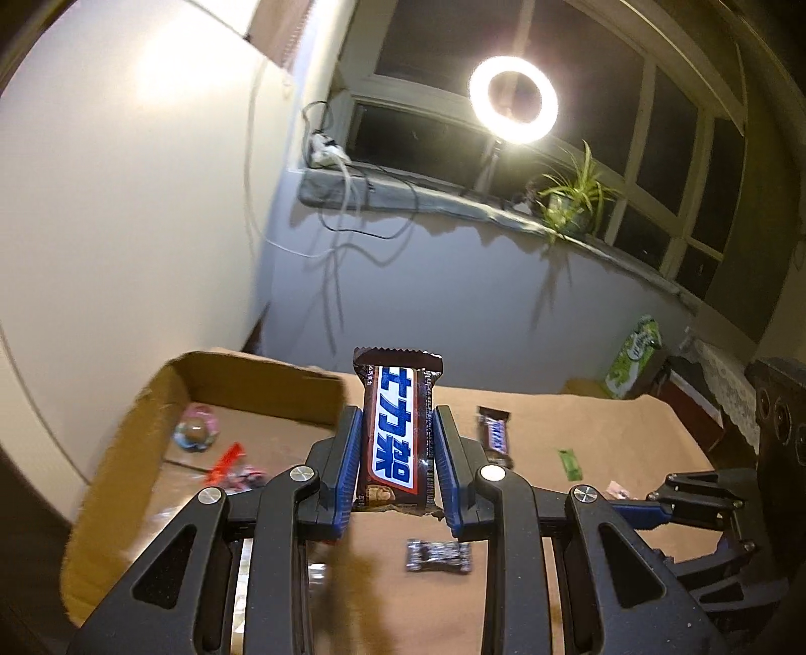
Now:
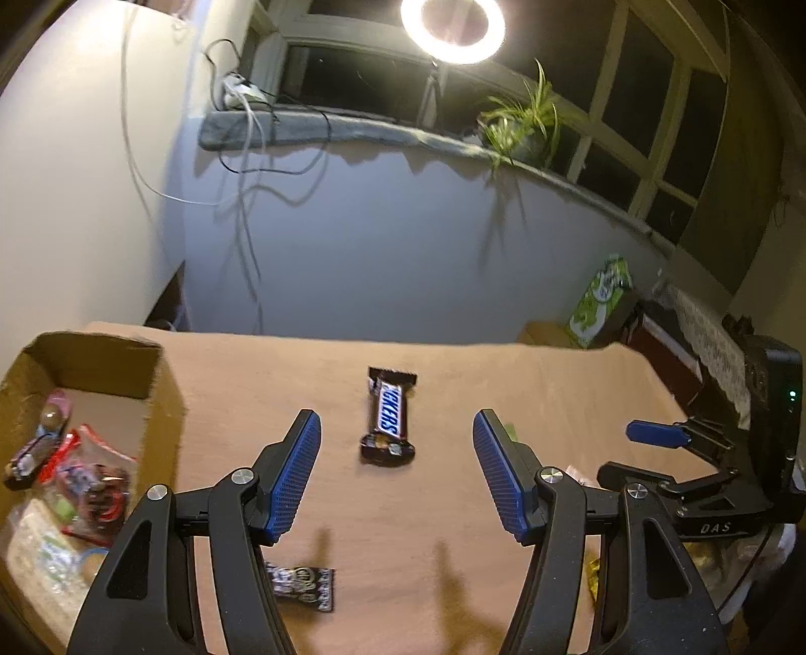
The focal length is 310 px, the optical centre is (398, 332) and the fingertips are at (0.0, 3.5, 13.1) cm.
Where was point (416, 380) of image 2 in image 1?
[509, 416]
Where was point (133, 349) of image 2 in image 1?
[309, 379]
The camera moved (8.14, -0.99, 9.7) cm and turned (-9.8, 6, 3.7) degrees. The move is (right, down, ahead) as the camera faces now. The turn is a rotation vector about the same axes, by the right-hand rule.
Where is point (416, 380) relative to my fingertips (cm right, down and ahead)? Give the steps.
Same point in image 1: (509, 416)
Lens distortion: too large to triangulate
Estimated depth ~ 25.8 cm
Right of the camera = (x - centre x) * depth / focal length = (416 - 398) * 25.8 / 310 = 1.5 cm
Down from the camera = (y - centre y) * depth / focal length = (380 - 332) * 25.8 / 310 = 4.0 cm
Offset = (right, down, depth) - fingertips = (1.5, 4.0, 25.8) - (0.0, 3.5, 13.1) = (1.5, 0.5, 12.7) cm
Between the fingers? no
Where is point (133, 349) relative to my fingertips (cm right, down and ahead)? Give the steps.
Same point in image 1: (309, 379)
Lens distortion: too large to triangulate
Estimated depth ~ 15.5 cm
Right of the camera ~ -18.3 cm
Down from the camera ~ 1.2 cm
Offset = (right, down, depth) - fingertips = (-18.3, 1.2, 15.5) - (0.0, 3.5, 13.1) = (-18.3, -2.3, 2.4) cm
Between the fingers? no
